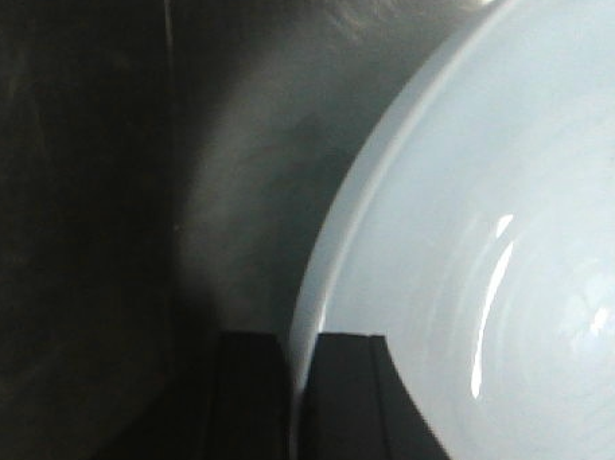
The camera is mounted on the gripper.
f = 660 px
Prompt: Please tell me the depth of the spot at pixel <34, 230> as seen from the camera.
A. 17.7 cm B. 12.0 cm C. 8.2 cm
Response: B

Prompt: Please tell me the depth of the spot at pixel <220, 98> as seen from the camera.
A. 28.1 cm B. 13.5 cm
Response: B

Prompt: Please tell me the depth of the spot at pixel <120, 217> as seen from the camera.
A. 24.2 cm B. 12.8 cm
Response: B

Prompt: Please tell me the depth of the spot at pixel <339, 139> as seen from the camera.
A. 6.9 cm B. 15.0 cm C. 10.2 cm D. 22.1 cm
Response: B

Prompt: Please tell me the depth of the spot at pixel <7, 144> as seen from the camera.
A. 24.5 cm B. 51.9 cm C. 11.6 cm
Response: C

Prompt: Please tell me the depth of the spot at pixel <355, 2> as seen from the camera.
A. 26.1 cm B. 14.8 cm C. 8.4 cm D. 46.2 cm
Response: B

